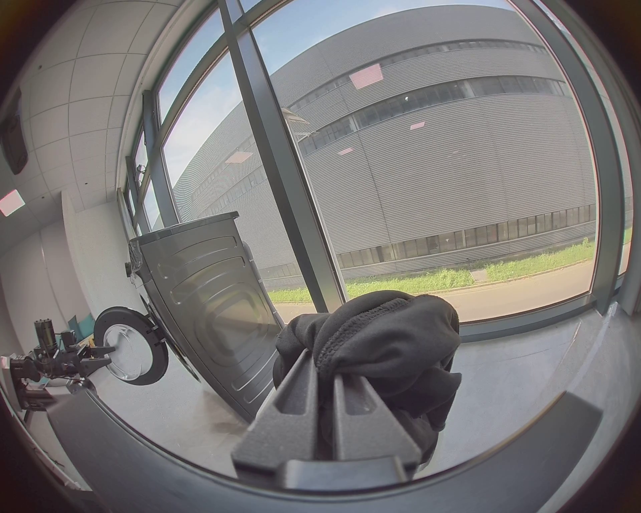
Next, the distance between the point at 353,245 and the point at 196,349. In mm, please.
706 mm
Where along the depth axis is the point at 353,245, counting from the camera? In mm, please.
755 mm
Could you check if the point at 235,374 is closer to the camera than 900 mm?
yep
